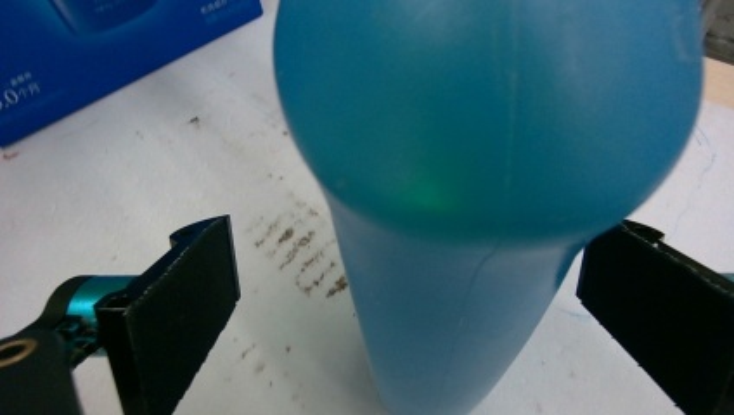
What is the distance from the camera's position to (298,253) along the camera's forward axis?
0.693ft

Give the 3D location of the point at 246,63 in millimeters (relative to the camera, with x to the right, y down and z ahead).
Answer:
(-104, -125, 325)

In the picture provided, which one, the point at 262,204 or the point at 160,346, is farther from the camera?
the point at 262,204

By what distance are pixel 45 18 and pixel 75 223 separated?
0.15 metres

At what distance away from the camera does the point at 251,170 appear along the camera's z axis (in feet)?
0.82

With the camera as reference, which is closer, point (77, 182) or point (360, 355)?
point (360, 355)

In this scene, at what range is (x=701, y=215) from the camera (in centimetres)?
20.8

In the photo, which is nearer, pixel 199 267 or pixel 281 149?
pixel 199 267

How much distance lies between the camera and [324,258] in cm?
20.8

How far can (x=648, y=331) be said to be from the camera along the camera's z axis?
7.6 cm

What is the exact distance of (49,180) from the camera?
25.9 cm

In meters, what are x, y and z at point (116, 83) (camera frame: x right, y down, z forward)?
(-0.208, -0.103, 0.311)

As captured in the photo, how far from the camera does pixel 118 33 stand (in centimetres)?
29.2

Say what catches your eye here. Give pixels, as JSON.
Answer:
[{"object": "bottle", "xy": [485, 111]}]

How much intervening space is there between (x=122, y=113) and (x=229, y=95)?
86mm

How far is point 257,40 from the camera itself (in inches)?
13.64

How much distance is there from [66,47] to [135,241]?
167 mm

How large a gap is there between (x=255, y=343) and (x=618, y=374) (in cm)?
16.7
